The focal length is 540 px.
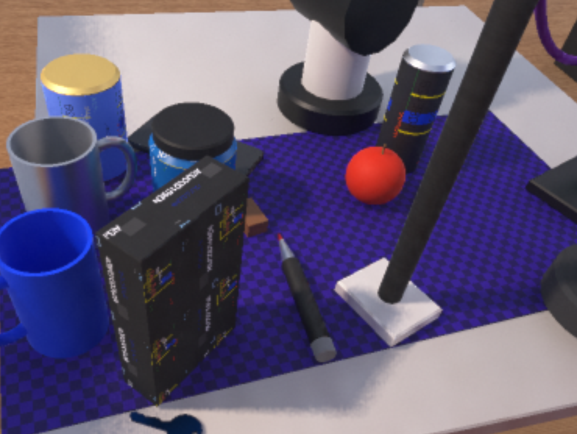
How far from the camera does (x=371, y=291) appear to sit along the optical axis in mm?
484

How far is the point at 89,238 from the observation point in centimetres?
37.3

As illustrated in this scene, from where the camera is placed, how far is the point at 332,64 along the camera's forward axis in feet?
2.142

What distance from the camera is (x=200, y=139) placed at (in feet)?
1.564

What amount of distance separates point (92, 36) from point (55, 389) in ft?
1.936

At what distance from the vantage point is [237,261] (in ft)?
1.281

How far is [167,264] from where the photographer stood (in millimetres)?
305

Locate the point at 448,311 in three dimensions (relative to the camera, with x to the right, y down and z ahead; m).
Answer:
(0.146, 0.087, 0.498)

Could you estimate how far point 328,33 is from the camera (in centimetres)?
63.3

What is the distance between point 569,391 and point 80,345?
405mm

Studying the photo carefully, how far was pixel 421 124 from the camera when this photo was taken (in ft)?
1.944

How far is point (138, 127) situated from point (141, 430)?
1.289 ft

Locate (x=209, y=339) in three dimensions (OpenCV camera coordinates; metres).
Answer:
(-0.063, 0.097, 0.415)

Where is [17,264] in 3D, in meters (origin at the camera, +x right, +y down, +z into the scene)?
(-0.207, 0.036, 0.395)

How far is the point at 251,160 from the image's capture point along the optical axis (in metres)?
0.617
